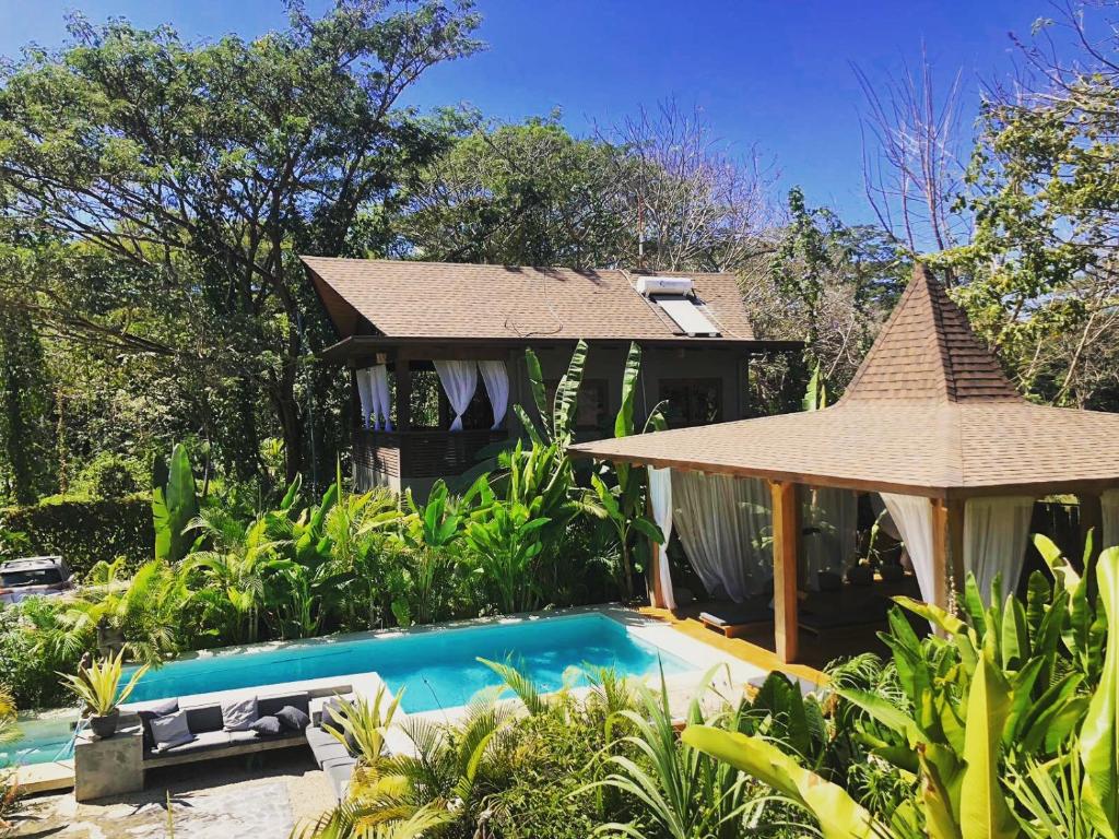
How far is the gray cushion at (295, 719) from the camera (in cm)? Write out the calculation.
Edges: (276, 718), (309, 719)
Actual size ≈ 29.9 cm
Size in the image = sqrt((309 - 276)^2 + (719 - 718)^2) = 33 px
Focal length ≈ 870 px
Depth = focal length * actual size / size in the image = 870 * 29.9 / 33 = 788.3 cm
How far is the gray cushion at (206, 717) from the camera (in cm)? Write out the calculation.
Edges: (187, 721), (222, 717)
Actual size ≈ 32.1 cm
Size in the image = sqrt((222 - 187)^2 + (721 - 717)^2) = 35 px
Depth = focal length * actual size / size in the image = 870 * 32.1 / 35 = 797.9 cm
